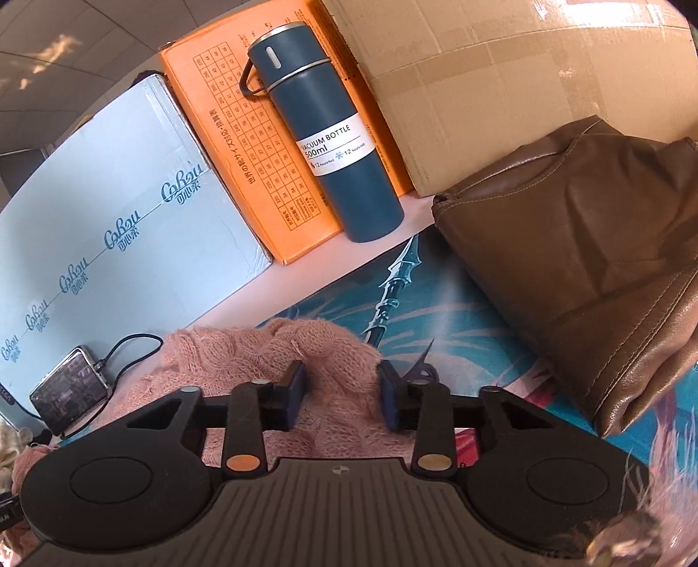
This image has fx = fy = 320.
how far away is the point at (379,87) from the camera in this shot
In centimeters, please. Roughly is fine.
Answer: The point at (379,87) lies at roughly 27 centimeters from the camera.
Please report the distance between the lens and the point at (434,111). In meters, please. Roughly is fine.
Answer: The point at (434,111) is at a depth of 0.27 meters.
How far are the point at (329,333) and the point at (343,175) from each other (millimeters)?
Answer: The 3D distance between the point at (329,333) and the point at (343,175) comes to 188 millimeters.
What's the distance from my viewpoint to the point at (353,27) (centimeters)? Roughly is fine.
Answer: From the lens, the point at (353,27) is about 23 centimeters away.
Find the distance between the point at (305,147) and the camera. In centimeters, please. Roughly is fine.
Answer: The point at (305,147) is at a depth of 28 centimeters.
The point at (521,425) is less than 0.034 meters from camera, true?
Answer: no
